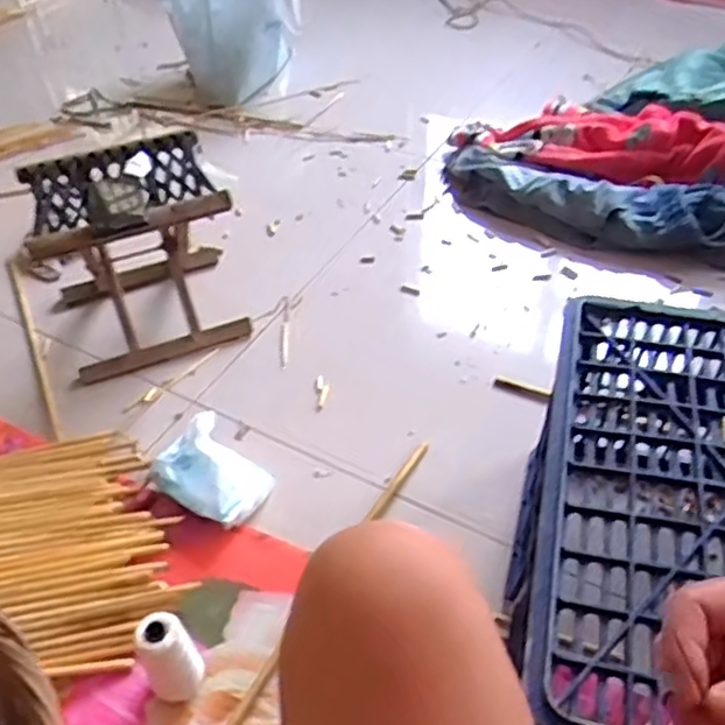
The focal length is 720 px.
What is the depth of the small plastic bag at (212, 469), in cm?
94.7
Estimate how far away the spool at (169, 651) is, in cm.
74.7
